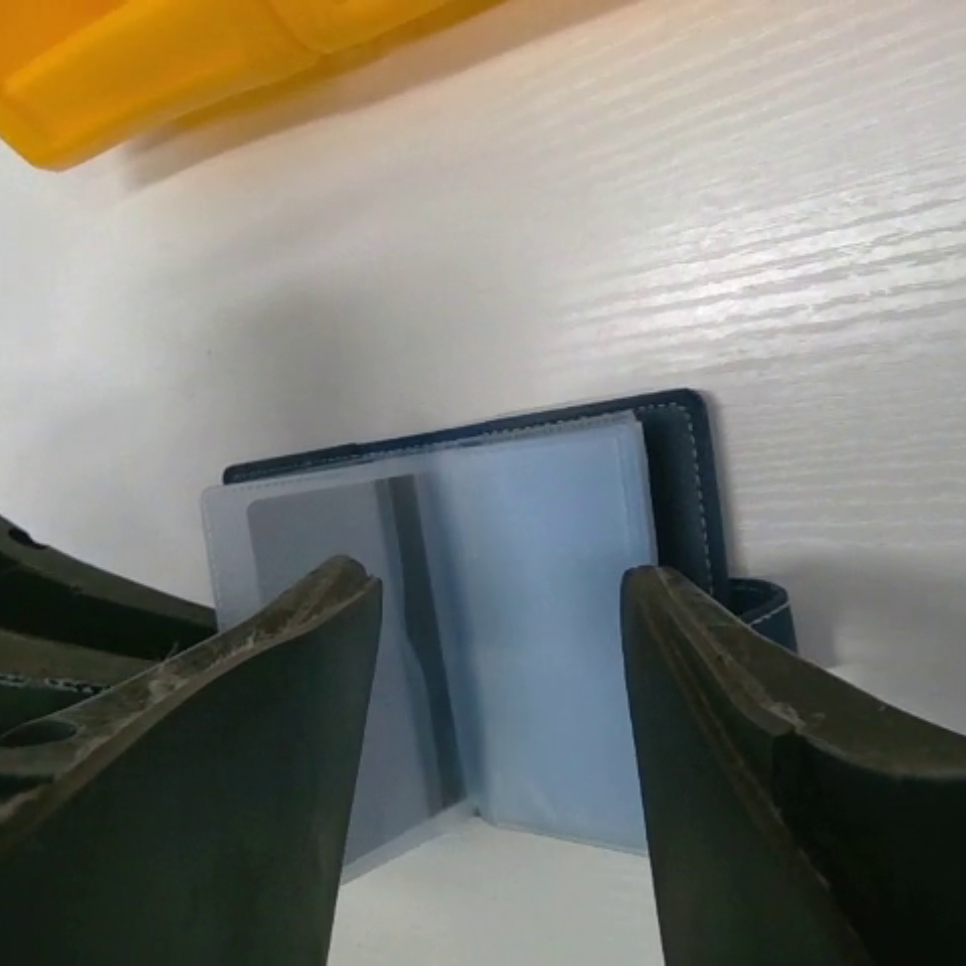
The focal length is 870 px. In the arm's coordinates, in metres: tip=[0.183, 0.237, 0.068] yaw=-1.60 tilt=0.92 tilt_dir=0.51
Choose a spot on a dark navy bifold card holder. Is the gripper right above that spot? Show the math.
Dark navy bifold card holder: at (669, 411)
Going straight down, the gripper lands at: (632, 537)
Gap right in the image ≈ 0.006 m
Gap up in the image ≈ 0.028 m
Image right, in the arm's axes = (cos(yaw), sin(yaw)) = (cos(-1.60), sin(-1.60)) = (-0.029, -1.000)
Image up, in the arm's axes = (-sin(yaw), cos(yaw)) = (1.000, -0.029)
Move = gap right × image right + gap up × image up = 0.006 × (-0.029, -1.000) + 0.028 × (1.000, -0.029) = (0.028, -0.007) m
Goal = tip + move = (0.183, 0.237) + (0.028, -0.007) = (0.211, 0.230) m
Length of the move = √(0.028² + (-0.007)²) = 0.029 m
Lined up (within 0.02 m)? 0.029 ≥ 0.02, so no
